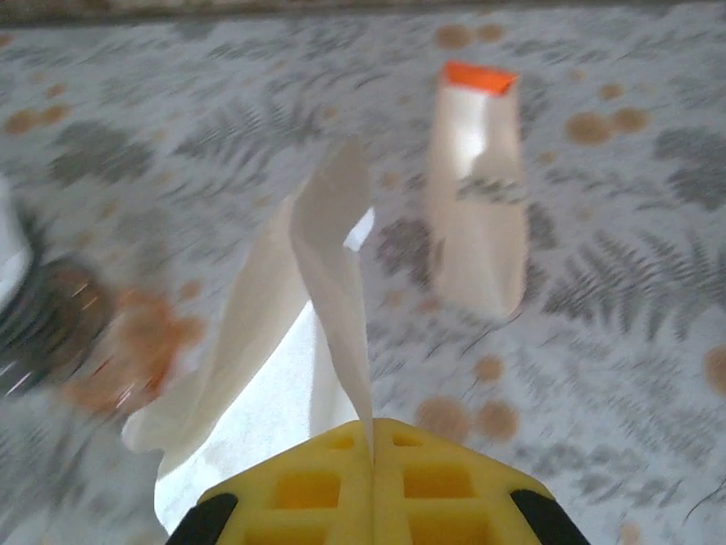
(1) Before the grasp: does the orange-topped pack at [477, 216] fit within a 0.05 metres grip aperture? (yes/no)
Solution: No.
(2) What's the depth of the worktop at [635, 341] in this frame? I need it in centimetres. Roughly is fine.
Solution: Roughly 34 centimetres.
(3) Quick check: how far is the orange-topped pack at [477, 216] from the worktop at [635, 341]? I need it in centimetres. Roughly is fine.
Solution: Roughly 16 centimetres.
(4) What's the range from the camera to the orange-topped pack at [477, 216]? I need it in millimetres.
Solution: Roughly 384 millimetres.
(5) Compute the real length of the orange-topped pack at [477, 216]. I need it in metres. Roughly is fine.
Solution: Roughly 0.18 metres.
